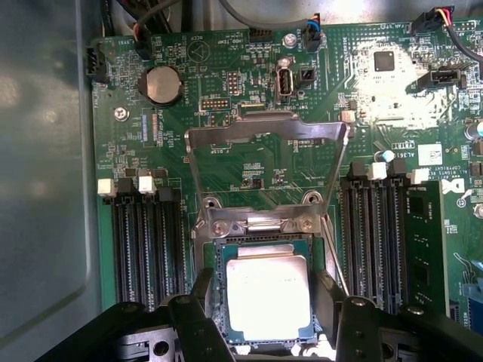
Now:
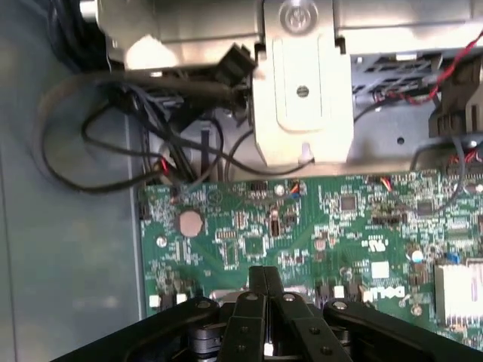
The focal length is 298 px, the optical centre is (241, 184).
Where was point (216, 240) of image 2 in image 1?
[201, 111]
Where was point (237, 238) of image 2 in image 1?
[230, 109]
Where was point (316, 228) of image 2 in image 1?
[341, 96]
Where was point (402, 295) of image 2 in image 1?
[461, 190]
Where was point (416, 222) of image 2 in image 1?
[479, 88]
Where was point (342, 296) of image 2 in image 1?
[383, 176]
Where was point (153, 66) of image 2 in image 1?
out of view
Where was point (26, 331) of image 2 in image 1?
out of view
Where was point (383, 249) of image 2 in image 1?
[434, 125]
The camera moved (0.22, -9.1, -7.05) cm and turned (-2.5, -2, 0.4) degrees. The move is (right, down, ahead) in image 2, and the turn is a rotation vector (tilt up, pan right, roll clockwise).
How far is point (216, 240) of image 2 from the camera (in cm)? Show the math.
In image 1: (201, 111)
Lens distortion: small
Without the rotation = (201, 111) rotated by (2.5, 2, -0.4) degrees = (211, 98)
Parallax in y = 98 - 240 = -142 px
Pixels from centre = 98 - 184 = -86 px
Depth = (focal length · move down - pixels from centre · move ahead) / parallax = (298 · (-9.1) - (-86) · (-7.05)) / (-142) = (-2711.8 - 606.3) / (-142) = -3318.1 / (-142) = 23.4 cm
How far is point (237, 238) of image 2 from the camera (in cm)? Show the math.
In image 1: (230, 109)
Lens distortion: small
Without the rotation = (230, 109) rotated by (2.5, 2, -0.4) degrees = (240, 95)
Parallax in y = 95 - 238 = -143 px
Pixels from centre = 95 - 184 = -89 px
Depth = (focal length · move down - pixels from centre · move ahead) / parallax = (298 · (-9.1) - (-89) · (-7.05)) / (-143) = (-2711.8 - 627.45) / (-143) = -3339.25 / (-143) = 23.4 cm
